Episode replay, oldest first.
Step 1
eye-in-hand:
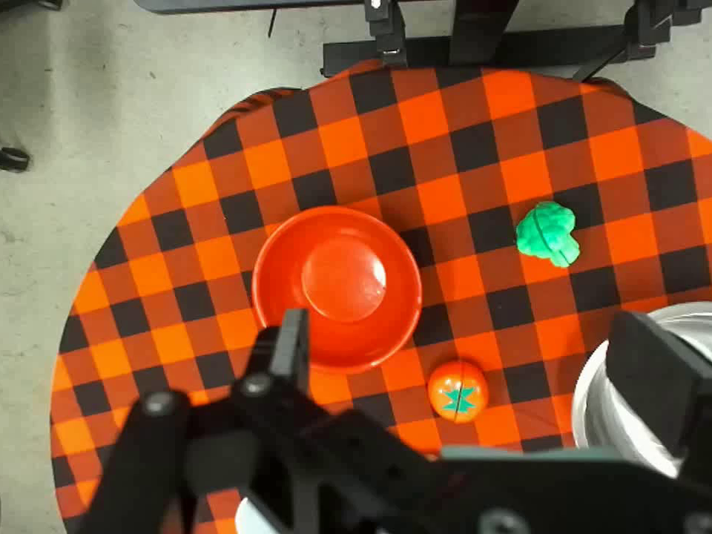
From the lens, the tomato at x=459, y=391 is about 53 centimeters away.
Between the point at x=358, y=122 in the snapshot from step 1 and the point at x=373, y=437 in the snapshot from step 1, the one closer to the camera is the point at x=373, y=437 in the snapshot from step 1.
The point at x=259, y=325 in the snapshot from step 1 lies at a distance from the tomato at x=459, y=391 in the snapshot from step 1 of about 22 centimeters.
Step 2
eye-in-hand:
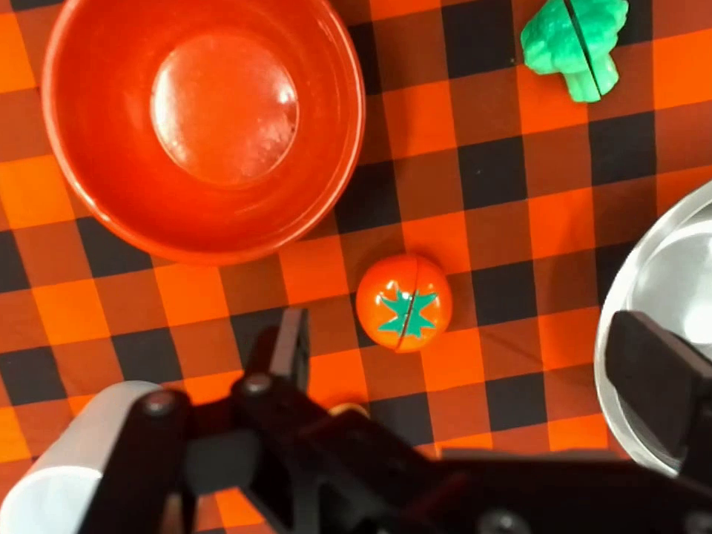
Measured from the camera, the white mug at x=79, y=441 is 30 centimeters away.
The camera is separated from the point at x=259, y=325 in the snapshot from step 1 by 60 centimeters.
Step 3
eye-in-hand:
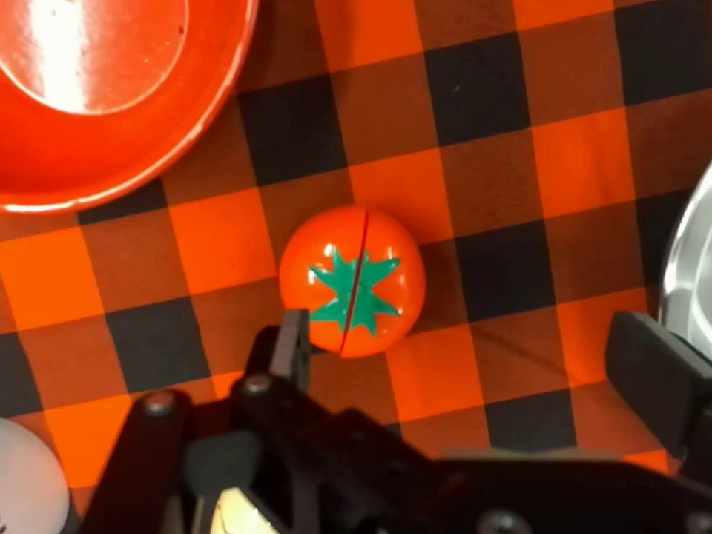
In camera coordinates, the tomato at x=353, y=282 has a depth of 20 centimeters.
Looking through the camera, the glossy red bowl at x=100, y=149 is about 22 centimeters away.
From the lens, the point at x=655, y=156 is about 24 centimeters away.
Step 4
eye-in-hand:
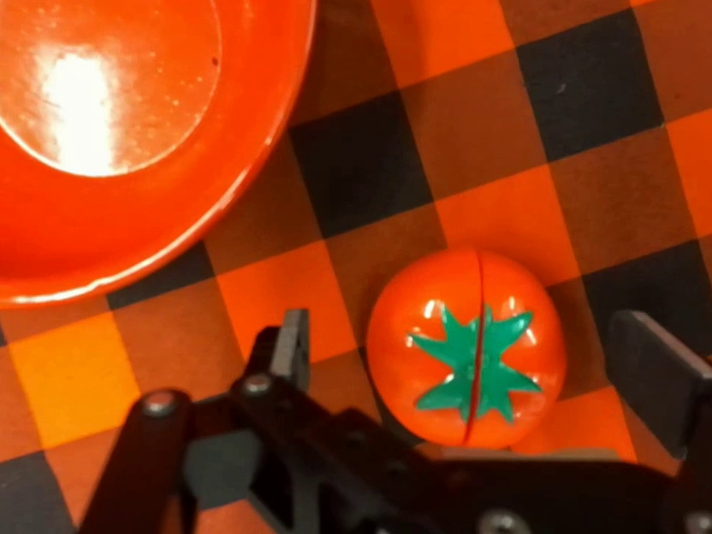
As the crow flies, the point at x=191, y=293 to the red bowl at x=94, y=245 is 4 centimeters.
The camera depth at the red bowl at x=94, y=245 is 17 centimeters.
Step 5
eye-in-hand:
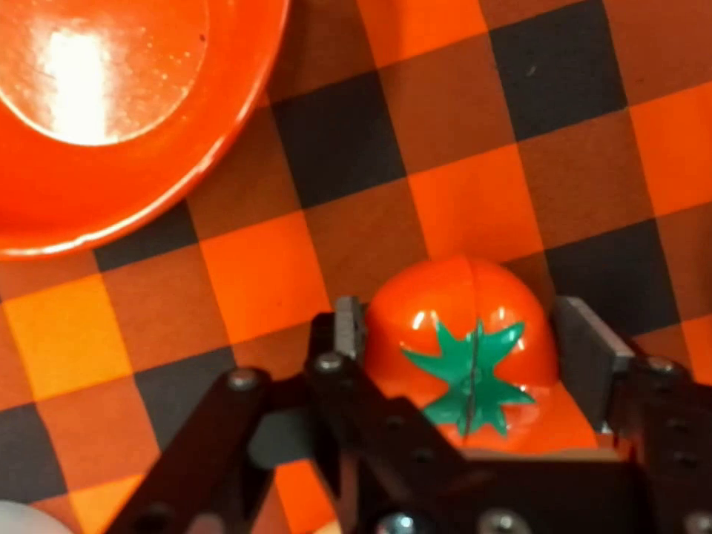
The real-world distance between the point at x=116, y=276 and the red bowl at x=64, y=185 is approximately 4 centimeters.
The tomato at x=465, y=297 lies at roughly 15 centimeters from the camera.
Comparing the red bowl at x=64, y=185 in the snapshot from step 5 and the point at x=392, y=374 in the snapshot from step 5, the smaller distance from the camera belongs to the point at x=392, y=374 in the snapshot from step 5.
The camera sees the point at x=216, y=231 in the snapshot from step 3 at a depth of 24 centimeters.
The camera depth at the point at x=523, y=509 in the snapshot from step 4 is 8 centimeters.
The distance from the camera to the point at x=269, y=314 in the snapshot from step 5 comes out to 21 centimeters.
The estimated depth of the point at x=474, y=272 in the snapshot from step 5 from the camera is 15 centimeters.
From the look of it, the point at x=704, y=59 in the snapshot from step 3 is 23 centimeters from the camera.
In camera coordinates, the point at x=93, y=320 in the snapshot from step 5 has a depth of 21 centimeters.
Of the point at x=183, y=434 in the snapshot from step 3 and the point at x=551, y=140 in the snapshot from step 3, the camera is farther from the point at x=551, y=140 in the snapshot from step 3.
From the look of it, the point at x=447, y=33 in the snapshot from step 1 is 121 centimeters from the camera.
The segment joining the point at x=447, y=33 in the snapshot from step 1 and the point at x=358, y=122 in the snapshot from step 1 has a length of 79 centimeters.
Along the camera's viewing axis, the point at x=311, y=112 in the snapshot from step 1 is 55 centimeters out.
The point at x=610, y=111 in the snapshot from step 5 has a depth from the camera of 19 centimeters.
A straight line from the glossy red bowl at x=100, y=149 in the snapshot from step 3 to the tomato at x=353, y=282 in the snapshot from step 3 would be 12 centimeters long.
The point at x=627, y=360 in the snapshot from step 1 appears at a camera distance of 15 centimeters.
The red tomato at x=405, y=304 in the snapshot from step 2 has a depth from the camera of 31 centimeters.
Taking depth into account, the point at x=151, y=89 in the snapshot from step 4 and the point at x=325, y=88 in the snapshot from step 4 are 6 centimeters apart.
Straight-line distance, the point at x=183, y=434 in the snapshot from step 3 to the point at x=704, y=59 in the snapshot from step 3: 25 centimeters.
